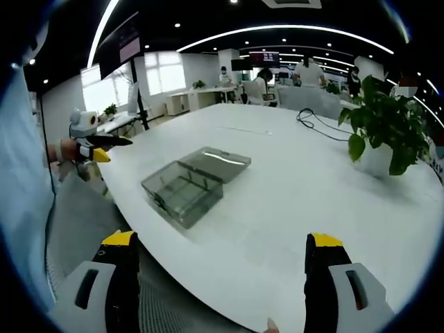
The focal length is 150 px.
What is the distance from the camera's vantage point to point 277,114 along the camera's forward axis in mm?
873

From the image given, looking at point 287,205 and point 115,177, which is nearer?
point 287,205

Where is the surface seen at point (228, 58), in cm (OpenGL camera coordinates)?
(22.3, 417.7, -433.6)

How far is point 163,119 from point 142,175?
453.6 centimetres

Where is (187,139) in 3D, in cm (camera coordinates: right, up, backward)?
(-15.7, 13.4, -62.3)

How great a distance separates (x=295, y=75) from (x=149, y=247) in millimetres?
2589

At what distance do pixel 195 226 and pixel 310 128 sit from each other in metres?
0.697

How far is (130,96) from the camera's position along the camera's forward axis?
864 mm

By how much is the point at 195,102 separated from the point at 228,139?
12.149 ft

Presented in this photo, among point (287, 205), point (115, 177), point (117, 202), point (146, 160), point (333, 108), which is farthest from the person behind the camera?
point (333, 108)

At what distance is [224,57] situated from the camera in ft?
14.469

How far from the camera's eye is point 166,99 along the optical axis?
4.561m

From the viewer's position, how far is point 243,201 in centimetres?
30.2

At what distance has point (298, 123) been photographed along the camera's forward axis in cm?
69.9

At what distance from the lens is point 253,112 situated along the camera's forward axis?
37.00 inches

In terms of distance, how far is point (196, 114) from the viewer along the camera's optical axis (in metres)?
1.043

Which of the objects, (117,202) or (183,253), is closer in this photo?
(183,253)
